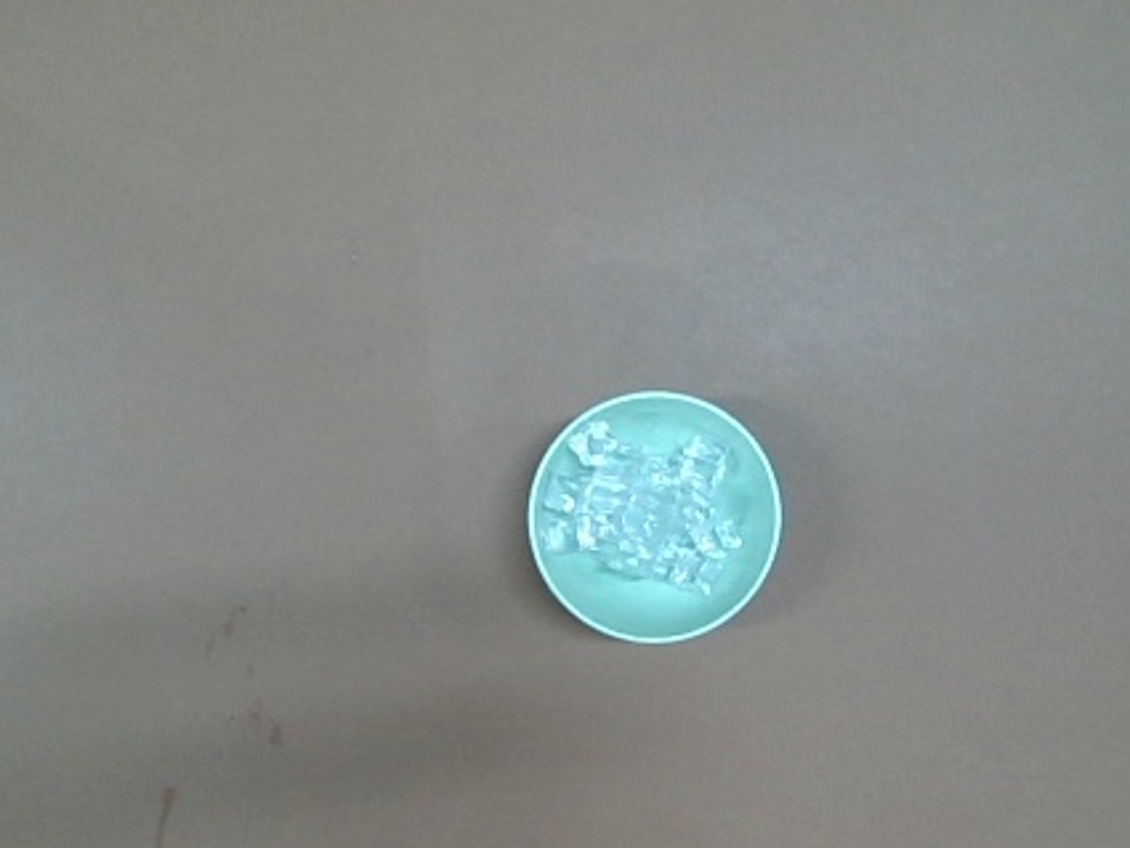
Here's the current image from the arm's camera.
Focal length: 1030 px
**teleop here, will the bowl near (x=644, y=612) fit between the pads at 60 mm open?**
no

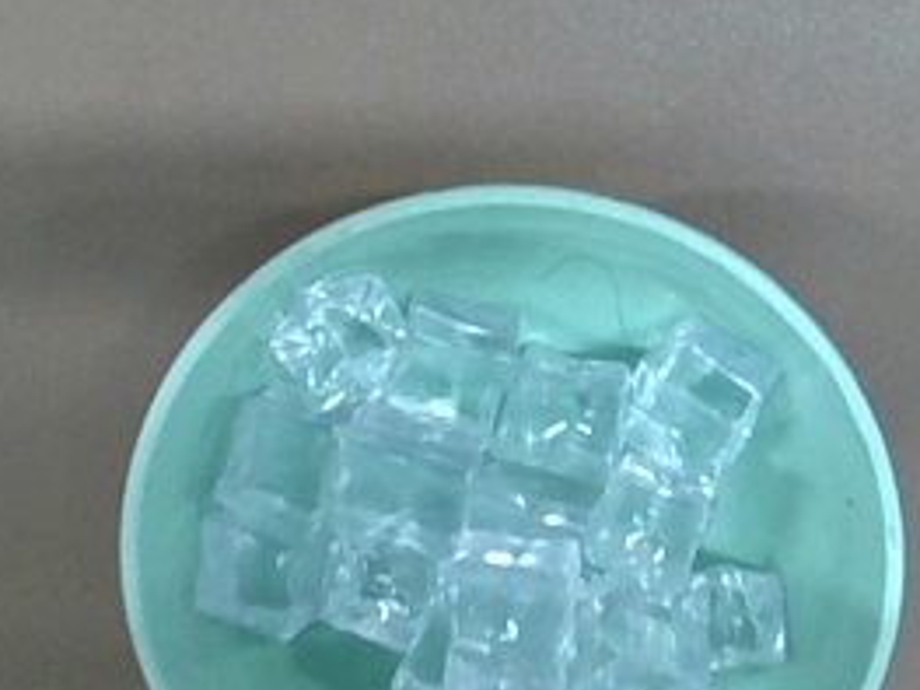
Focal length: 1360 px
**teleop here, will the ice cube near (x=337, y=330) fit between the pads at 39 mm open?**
yes

